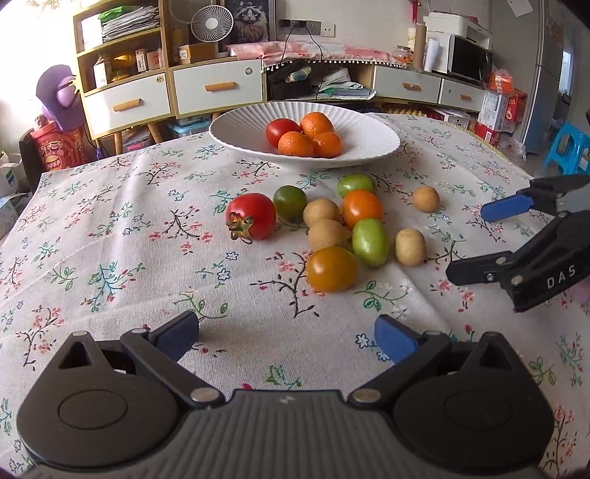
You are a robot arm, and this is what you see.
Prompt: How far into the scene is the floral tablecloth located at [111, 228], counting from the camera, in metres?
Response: About 0.216 metres.

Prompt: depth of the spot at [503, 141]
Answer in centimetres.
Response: That's 138.5 centimetres.

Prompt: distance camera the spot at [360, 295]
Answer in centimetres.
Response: Depth: 16.7 centimetres.

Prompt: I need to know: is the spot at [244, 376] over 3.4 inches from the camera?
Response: yes

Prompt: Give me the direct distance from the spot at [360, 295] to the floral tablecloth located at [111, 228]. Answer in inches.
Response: About 8.6 inches.

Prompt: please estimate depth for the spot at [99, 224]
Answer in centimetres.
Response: Close to 21.9 centimetres.

